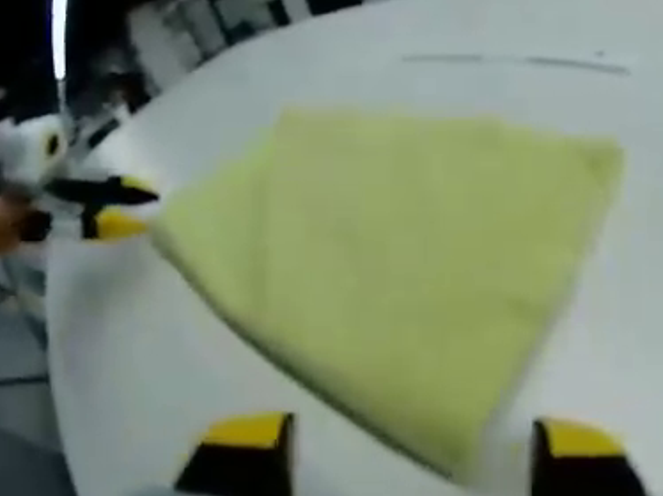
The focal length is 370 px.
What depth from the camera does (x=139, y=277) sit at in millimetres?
318

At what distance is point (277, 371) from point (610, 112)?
0.979 feet

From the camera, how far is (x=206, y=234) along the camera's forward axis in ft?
1.02

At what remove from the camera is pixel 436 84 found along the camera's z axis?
0.36 metres

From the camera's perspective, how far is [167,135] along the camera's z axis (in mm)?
697

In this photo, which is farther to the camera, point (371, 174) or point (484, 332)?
point (371, 174)

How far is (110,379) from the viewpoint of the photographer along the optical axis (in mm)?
235

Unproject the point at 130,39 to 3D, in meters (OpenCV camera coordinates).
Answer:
(-2.953, -2.782, 4.046)

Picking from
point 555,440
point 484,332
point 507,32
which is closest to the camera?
point 555,440

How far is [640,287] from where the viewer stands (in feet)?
0.41

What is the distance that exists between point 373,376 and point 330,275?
2.82 inches

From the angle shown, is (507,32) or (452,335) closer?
(452,335)

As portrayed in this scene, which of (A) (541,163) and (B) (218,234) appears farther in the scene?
(B) (218,234)

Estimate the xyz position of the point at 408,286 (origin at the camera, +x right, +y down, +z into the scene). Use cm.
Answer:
(3.8, 1.9, 18.4)

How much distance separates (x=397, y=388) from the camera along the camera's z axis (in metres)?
0.15

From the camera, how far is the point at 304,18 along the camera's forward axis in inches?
94.54

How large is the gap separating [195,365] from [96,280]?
0.806 ft

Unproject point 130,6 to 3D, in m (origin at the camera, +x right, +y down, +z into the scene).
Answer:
(-2.991, -3.223, 3.810)

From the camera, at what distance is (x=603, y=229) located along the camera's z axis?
15.5 cm

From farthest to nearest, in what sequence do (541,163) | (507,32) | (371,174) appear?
(507,32) → (371,174) → (541,163)

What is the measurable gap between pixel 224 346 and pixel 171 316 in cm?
7.0

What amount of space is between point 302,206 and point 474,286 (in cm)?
14.8

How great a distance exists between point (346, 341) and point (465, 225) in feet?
0.29
